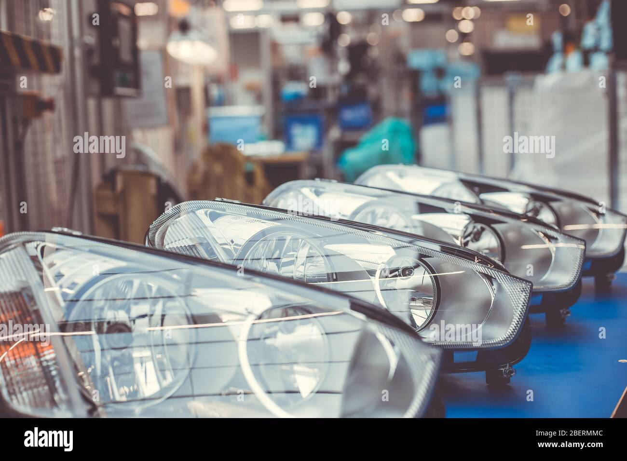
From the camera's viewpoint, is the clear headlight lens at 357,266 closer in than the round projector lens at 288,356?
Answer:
No.
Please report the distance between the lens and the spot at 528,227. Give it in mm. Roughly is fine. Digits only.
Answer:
1578
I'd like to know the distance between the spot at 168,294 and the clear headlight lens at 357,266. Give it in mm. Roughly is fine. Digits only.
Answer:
313
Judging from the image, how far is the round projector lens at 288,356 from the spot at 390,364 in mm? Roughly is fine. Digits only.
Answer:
112
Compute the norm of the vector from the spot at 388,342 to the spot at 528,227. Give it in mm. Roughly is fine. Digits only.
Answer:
537
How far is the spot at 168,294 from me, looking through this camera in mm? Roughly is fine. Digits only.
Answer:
1166
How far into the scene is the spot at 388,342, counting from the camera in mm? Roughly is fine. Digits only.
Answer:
1117
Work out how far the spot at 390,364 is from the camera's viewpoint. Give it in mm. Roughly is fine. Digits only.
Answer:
1117
